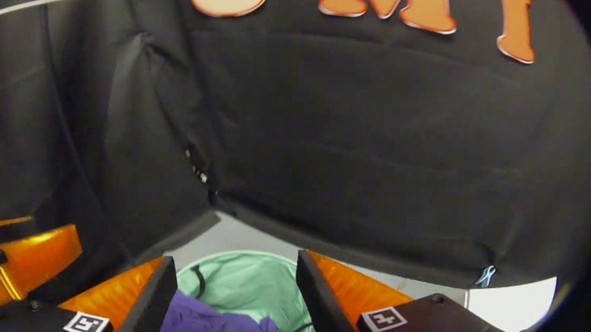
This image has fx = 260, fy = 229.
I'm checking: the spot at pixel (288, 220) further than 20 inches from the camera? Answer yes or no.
Yes.
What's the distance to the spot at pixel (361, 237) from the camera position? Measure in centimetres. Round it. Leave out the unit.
101
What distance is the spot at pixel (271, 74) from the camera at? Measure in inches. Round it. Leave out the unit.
30
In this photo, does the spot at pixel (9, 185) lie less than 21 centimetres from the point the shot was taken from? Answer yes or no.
No.
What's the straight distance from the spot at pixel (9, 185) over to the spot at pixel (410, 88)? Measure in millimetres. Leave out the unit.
1352
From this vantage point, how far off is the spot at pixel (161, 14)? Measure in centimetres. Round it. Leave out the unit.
73
